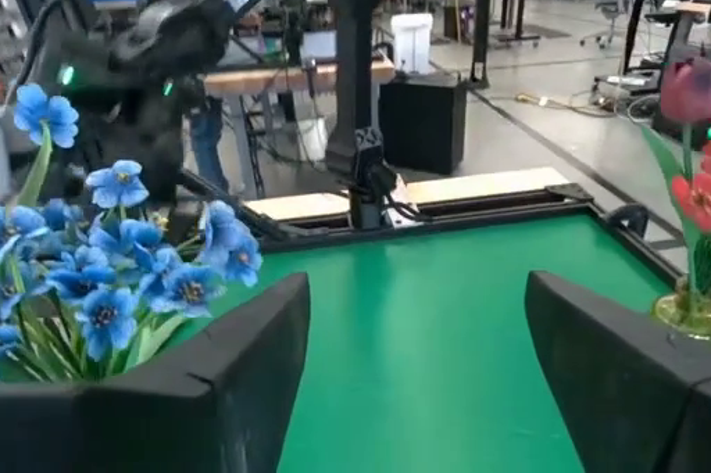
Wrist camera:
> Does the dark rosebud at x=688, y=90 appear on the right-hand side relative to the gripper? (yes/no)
yes
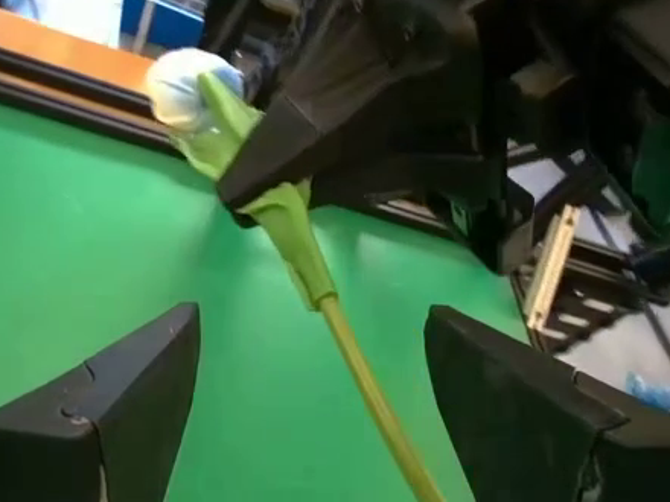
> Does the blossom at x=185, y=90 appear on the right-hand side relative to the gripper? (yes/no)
no
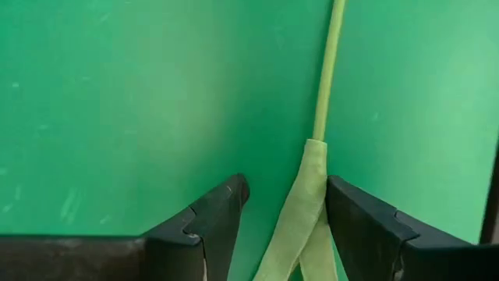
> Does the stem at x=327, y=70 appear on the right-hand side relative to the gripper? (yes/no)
yes
